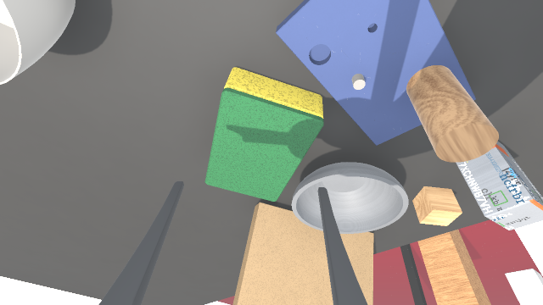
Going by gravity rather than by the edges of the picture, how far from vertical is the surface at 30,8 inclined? ~3°.
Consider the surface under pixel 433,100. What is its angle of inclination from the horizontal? ~90°.
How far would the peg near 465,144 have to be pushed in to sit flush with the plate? ~59 mm.
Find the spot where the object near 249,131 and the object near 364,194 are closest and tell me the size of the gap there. ~11 mm.
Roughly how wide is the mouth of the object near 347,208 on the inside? ~99 mm.
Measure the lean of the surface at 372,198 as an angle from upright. ~49°.
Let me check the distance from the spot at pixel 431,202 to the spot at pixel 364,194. ~63 mm.
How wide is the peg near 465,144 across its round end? ~27 mm.
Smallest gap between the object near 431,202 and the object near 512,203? ~42 mm.
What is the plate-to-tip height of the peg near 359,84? ~8 mm.
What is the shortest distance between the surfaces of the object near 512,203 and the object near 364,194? ~43 mm.
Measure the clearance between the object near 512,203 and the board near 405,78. ~44 mm.
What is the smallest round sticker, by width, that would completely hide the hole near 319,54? ~14 mm.
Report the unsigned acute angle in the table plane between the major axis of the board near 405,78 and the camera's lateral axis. ~46°.
